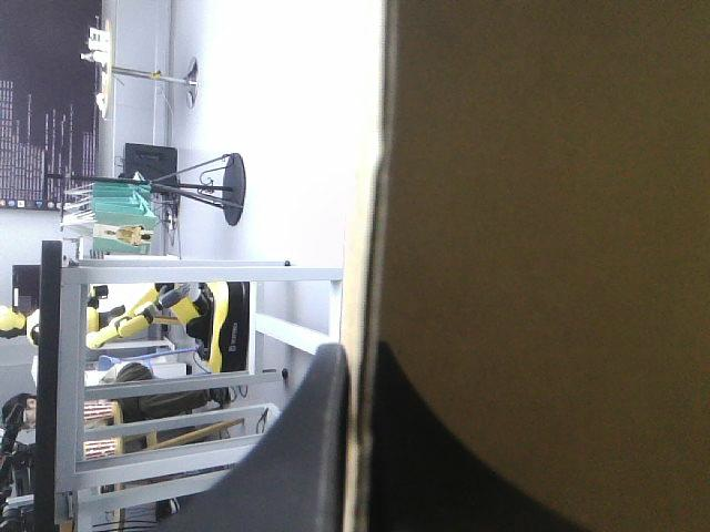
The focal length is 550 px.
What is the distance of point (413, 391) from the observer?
0.308ft

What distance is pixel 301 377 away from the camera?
2788 mm

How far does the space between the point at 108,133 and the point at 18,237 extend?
3.343ft

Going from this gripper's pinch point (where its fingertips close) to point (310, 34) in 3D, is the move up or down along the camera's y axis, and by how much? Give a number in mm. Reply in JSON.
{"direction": "up", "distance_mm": 961}

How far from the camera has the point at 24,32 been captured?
13.171ft

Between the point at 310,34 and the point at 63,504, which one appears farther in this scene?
the point at 310,34

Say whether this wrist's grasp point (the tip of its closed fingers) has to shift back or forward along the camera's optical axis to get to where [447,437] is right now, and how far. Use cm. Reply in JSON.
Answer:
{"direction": "back", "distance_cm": 4.0}

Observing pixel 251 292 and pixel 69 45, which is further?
pixel 69 45

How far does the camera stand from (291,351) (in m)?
2.883

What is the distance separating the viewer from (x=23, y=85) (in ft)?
13.256

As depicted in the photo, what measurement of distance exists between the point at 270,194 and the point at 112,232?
1126mm

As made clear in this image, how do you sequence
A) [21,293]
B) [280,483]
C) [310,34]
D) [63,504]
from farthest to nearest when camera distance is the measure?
1. [21,293]
2. [310,34]
3. [63,504]
4. [280,483]

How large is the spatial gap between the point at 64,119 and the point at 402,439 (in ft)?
15.550

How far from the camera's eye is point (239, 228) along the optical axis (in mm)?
3406

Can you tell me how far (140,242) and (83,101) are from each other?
1517 mm

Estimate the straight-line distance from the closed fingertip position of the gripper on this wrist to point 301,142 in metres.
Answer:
2.550

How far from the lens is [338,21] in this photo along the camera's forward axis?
89.32 inches

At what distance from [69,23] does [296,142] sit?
2646 millimetres

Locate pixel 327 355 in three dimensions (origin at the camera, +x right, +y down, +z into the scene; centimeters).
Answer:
(-0.5, 2.3, 10.8)

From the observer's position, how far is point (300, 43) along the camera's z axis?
260.3 centimetres

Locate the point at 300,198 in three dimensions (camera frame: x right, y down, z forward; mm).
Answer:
(-243, -193, 2624)

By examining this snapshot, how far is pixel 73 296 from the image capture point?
4.940 feet

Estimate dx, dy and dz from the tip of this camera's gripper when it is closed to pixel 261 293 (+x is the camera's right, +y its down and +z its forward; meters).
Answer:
(-0.490, 0.265, 2.871)

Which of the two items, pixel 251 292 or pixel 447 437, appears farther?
pixel 251 292

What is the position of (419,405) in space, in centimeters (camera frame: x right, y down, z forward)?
(1.1, 2.7, 8.9)

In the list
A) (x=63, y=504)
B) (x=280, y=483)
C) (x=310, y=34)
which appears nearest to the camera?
(x=280, y=483)

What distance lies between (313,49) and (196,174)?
193.6 cm
